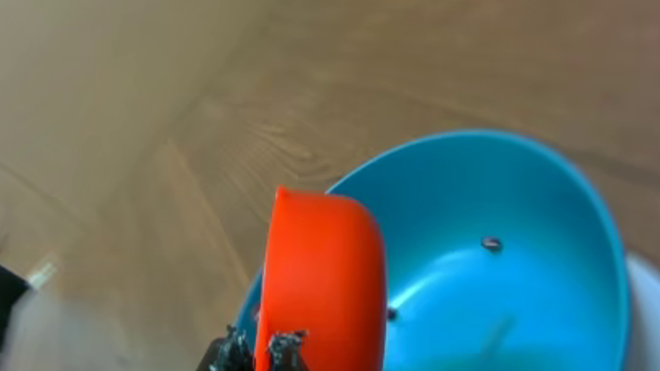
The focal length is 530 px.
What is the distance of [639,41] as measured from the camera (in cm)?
34.6

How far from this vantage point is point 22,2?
786 mm

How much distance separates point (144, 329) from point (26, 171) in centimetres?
51.6

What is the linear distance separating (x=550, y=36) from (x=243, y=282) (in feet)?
1.031

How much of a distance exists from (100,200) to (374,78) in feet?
2.076

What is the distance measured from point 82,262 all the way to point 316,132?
50.7cm

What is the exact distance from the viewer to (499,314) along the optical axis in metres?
0.243

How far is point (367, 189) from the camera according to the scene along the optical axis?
0.267 m

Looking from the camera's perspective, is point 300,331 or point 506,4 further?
point 506,4

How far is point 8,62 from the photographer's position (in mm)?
812

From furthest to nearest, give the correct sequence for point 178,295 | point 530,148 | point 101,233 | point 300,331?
point 101,233, point 178,295, point 530,148, point 300,331

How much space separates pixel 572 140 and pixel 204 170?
0.487 m

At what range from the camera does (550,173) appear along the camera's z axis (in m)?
0.195

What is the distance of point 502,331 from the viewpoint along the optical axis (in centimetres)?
23.7

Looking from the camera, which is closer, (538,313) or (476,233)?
(538,313)

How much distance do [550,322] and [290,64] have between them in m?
0.570

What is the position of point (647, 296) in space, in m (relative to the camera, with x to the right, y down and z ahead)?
(0.115, 0.041, 0.208)

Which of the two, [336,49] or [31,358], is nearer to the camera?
[336,49]

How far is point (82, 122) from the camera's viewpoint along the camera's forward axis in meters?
0.886

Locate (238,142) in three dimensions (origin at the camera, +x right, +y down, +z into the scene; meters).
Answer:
(-0.120, -0.056, 0.680)

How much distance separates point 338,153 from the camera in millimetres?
499

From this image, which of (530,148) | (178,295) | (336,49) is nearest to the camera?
(530,148)

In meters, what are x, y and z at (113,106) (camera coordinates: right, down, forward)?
(-0.384, -0.140, 0.897)
